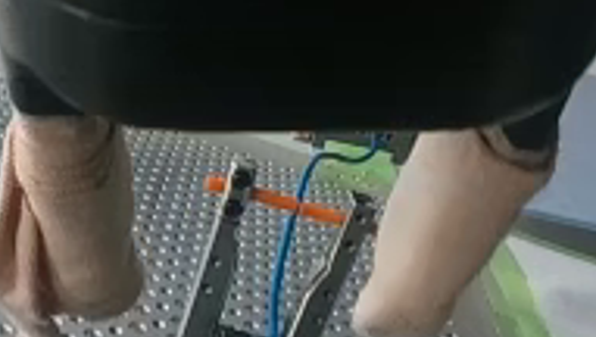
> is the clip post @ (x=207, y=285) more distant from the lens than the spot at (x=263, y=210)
No.
